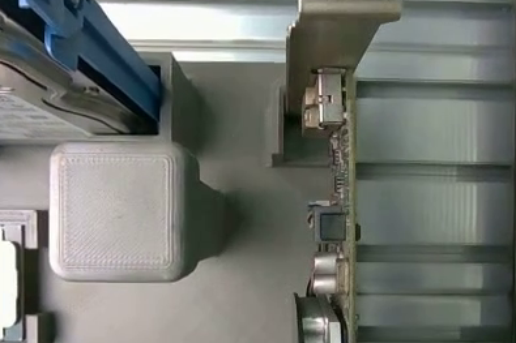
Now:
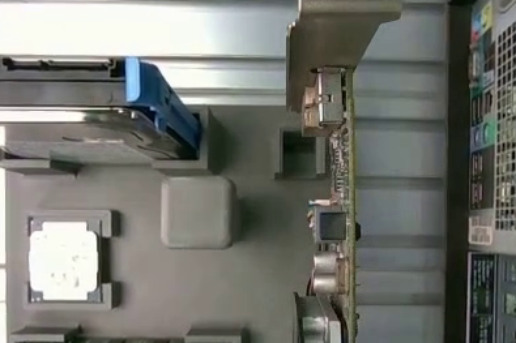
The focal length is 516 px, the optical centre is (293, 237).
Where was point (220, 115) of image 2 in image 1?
[195, 78]
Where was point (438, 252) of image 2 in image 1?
[502, 269]
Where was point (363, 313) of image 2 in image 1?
out of view
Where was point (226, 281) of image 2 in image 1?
[203, 310]
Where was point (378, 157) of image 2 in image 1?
[416, 135]
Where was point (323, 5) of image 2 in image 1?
moved
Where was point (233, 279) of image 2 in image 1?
[213, 308]
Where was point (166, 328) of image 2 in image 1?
out of view
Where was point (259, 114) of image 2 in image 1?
[250, 74]
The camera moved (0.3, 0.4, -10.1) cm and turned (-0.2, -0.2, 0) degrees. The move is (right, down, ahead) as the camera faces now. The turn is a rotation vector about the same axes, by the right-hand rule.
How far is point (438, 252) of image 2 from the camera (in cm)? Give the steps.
Match in image 1: (502, 269)
Lens distortion: small
Without the rotation = (502, 269) rotated by (0.2, 0.2, 0) degrees = (504, 267)
Shift in x = 504 - 438 = 66 px
Pixels from centre = 504 - 293 = 211 px
Depth = (focal length * move right - pixels from centre * move ahead) / shift = (516 * 0.3 - 211 * (-10.1)) / 66 = (154.8 - (-2131.1)) / 66 = 2285.9 / 66 = 34.6 cm
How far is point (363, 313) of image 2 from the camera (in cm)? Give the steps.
Match in image 1: out of view, so can't triangulate
Estimated depth ~ 35.3 cm
